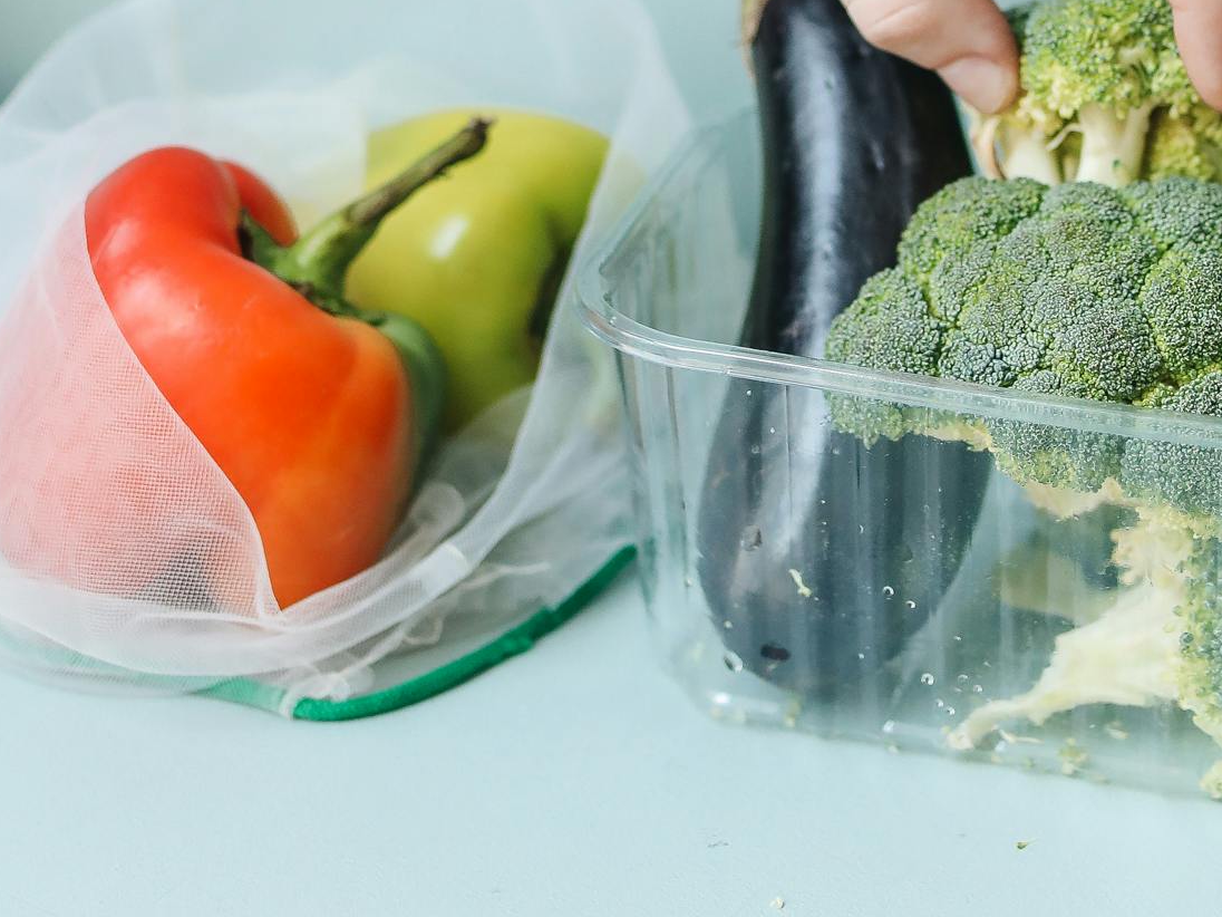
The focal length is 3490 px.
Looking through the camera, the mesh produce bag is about 689 millimeters away.
